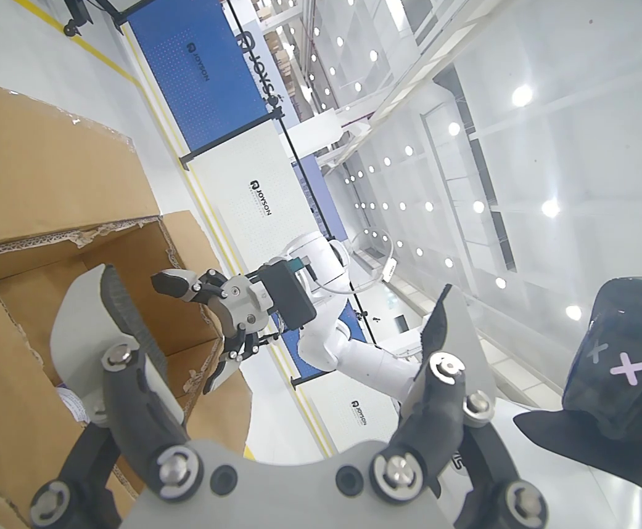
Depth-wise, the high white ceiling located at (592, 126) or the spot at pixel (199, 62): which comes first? The spot at pixel (199, 62).
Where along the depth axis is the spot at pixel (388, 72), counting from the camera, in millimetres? About 5822mm.
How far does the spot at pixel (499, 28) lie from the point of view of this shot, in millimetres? About 4116mm.
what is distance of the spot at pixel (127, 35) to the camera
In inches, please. About 107.2in.
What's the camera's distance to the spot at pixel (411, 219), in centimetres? About 741.7cm.
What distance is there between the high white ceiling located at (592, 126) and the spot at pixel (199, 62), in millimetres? About 4613mm.
